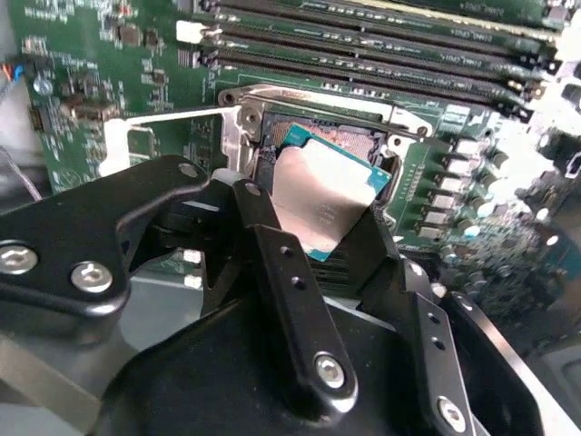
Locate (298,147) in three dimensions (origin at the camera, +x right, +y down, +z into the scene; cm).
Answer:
(0.3, -2.6, 13.6)

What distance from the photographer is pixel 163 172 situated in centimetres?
9.9

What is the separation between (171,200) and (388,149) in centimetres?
11.7

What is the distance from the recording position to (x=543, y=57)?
0.143m

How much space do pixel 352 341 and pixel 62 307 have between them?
57 millimetres

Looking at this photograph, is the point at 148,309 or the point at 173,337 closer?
the point at 173,337

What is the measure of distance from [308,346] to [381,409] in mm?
20

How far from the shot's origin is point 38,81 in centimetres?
16.5

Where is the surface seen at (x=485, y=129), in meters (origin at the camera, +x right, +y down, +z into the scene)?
(0.094, -0.042, 0.172)

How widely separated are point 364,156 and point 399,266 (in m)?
0.075

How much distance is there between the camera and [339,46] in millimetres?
152

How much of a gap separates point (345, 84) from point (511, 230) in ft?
0.428

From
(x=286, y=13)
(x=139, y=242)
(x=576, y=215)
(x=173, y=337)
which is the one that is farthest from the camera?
(x=576, y=215)

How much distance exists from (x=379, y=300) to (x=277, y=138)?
0.094 meters

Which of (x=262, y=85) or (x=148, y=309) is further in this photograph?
(x=148, y=309)

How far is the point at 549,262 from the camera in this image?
0.704ft

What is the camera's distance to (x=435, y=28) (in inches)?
5.80

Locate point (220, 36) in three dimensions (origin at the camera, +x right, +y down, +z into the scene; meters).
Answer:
(-0.029, -0.076, 0.150)

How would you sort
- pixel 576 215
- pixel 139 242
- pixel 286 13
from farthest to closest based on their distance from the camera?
pixel 576 215 > pixel 286 13 > pixel 139 242

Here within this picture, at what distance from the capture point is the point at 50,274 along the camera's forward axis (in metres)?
0.058

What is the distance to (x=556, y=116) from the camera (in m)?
0.167

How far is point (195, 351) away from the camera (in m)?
0.061

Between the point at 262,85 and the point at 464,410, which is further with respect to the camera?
the point at 262,85
